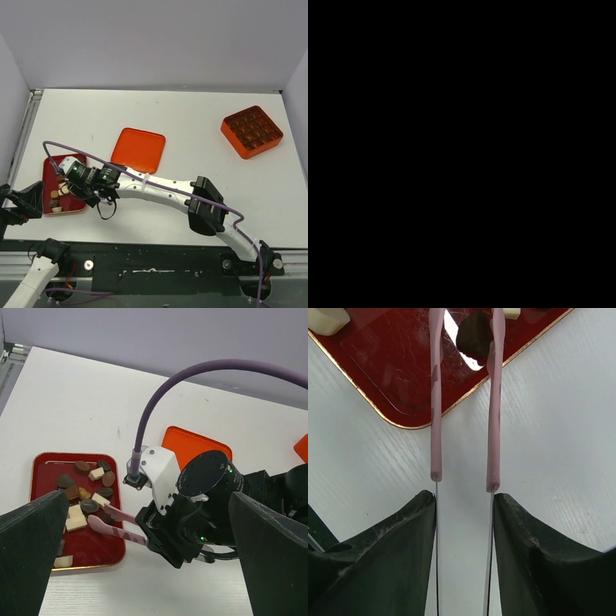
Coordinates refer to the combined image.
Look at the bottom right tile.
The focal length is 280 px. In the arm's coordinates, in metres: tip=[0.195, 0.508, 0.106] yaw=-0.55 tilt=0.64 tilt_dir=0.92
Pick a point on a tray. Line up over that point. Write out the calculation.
Tray: at (391, 365)
Spot straight below the gripper: (458, 458)
Error right in the image ≈ -0.049 m
Error up in the image ≈ 0.073 m
Image right, in the arm's axes = (cos(yaw), sin(yaw)) = (cos(-0.55), sin(-0.55)) = (0.853, -0.523)
Image up, in the arm's axes = (-sin(yaw), cos(yaw)) = (0.523, 0.853)
Move = error right * image right + error up * image up = -0.049 * (0.853, -0.523) + 0.073 * (0.523, 0.853) = (-0.004, 0.088) m
Goal = tip + move = (0.195, 0.508) + (-0.004, 0.088) = (0.191, 0.596) m
Distance to move = sqrt((-0.004)^2 + 0.088^2) = 0.088 m
Lined up before the move (within 0.02 m)? 0.088 >= 0.02, so no
